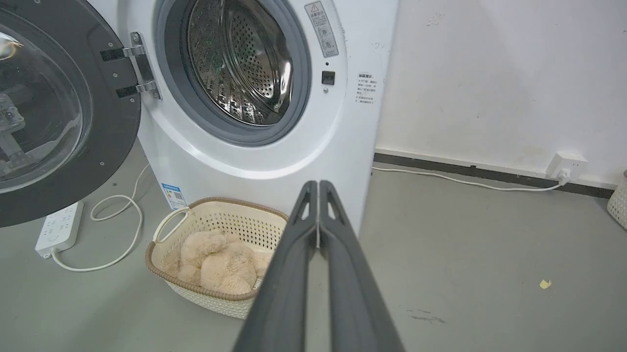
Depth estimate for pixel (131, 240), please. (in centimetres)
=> ~72.5 centimetres
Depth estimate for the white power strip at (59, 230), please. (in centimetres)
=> ~72.6 centimetres
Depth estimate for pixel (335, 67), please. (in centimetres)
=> ~40.3 centimetres
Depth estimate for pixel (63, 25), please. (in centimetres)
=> ~38.3 centimetres
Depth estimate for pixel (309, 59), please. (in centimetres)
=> ~41.4 centimetres
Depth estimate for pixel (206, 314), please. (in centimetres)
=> ~55.3 centimetres
